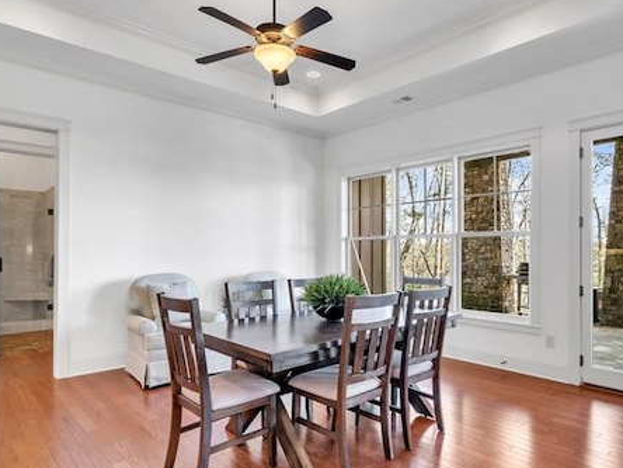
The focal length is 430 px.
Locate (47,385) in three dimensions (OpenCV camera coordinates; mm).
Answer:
(-2371, 1382, 4229)

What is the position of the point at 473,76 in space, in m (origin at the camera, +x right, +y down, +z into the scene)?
(1.66, -1.61, 4.32)

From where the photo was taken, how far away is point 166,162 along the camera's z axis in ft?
17.3

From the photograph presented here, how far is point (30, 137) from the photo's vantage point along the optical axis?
206 inches

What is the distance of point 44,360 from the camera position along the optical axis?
5.19 m

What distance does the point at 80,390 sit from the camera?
13.4 feet

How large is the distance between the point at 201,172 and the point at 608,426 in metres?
4.84

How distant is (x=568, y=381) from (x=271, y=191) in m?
4.24

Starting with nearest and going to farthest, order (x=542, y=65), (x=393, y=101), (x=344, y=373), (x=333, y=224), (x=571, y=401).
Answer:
(x=344, y=373)
(x=571, y=401)
(x=542, y=65)
(x=393, y=101)
(x=333, y=224)

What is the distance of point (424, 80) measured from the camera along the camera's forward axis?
14.7ft

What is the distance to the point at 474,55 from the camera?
3.97m

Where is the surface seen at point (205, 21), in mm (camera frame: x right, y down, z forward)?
(-932, -1915, 4142)

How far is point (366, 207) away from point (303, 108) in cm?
161

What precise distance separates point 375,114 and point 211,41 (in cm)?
215

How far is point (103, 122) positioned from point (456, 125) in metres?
3.82

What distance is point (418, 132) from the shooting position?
5.31 metres

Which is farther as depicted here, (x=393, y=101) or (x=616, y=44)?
(x=393, y=101)

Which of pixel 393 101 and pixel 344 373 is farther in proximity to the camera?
pixel 393 101

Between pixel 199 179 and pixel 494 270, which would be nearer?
pixel 494 270

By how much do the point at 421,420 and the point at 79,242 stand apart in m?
3.73

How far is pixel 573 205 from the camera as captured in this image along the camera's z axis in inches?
150

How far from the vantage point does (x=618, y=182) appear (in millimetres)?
3590

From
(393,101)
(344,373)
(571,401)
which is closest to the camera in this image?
(344,373)
